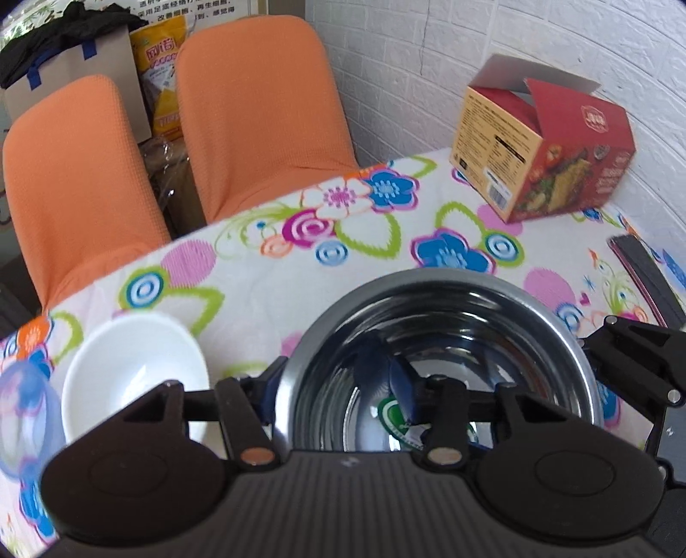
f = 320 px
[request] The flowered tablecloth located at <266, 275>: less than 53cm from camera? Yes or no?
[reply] Yes
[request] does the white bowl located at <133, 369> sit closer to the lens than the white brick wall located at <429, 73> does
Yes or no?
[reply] Yes
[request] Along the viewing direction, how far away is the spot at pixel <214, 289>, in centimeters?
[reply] Approximately 25cm.
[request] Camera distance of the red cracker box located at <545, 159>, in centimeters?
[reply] 25cm from the camera.
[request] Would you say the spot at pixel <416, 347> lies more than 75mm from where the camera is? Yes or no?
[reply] Yes
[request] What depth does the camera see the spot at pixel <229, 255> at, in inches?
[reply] I'd say 11in.
